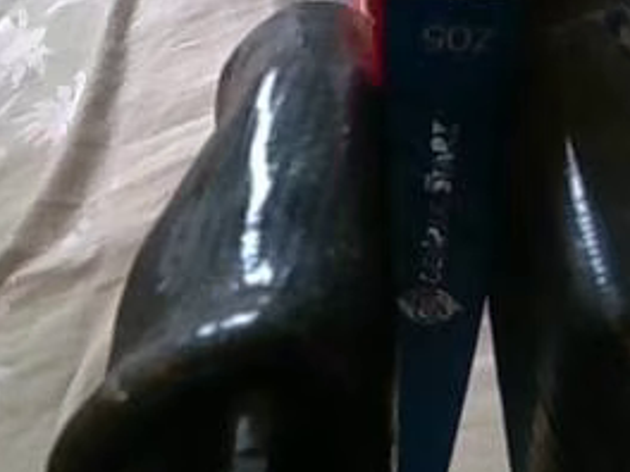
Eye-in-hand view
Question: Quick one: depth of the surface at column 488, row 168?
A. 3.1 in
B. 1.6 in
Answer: A.

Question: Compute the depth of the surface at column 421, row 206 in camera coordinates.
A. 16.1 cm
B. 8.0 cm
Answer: B.

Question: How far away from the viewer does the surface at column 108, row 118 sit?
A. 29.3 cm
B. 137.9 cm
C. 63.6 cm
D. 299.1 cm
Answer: C.

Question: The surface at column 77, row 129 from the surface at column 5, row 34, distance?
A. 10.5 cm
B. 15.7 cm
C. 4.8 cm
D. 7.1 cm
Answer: B.

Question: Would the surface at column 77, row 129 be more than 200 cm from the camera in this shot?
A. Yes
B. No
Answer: B.

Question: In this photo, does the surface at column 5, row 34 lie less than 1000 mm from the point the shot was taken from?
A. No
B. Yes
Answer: B.

